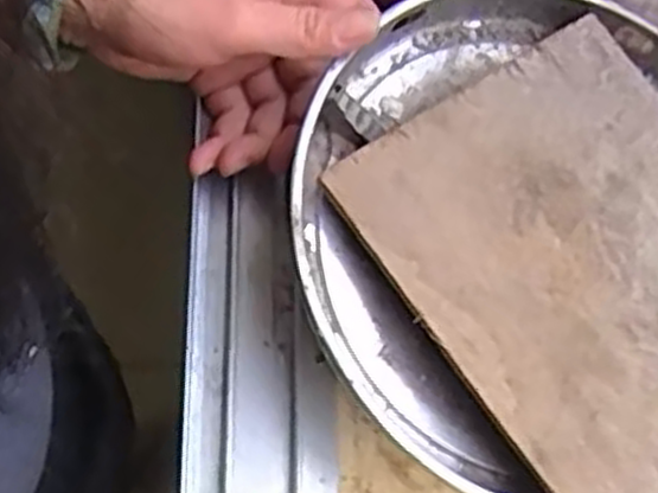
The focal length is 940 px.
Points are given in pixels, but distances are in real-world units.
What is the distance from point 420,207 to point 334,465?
0.419 ft

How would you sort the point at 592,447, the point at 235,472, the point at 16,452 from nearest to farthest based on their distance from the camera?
1. the point at 592,447
2. the point at 235,472
3. the point at 16,452

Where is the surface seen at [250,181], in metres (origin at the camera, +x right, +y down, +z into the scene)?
(-0.038, -0.031, 0.455)

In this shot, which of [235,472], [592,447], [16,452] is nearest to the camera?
[592,447]

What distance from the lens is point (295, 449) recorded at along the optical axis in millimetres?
426

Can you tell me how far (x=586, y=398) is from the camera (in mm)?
379

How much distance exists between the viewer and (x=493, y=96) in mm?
427

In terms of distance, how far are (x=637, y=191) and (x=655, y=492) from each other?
131mm

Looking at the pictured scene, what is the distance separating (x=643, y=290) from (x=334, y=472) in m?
0.156

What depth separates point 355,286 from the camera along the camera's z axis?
0.392 m

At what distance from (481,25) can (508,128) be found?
0.209ft

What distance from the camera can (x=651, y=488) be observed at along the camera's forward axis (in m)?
0.371

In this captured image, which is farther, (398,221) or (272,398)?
(272,398)

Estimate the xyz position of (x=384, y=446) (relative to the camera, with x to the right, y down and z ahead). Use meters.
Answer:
(0.027, 0.096, 0.455)

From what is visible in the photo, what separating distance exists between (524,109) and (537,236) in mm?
61

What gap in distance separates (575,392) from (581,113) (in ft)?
0.427

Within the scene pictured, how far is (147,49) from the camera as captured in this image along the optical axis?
0.380 metres

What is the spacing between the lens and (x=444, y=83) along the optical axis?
438 mm

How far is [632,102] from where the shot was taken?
0.444 meters

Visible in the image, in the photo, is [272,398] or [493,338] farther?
[272,398]

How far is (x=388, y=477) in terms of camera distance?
0.448m

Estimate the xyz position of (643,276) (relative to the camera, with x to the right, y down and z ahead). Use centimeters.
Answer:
(13.2, 1.3, 40.9)
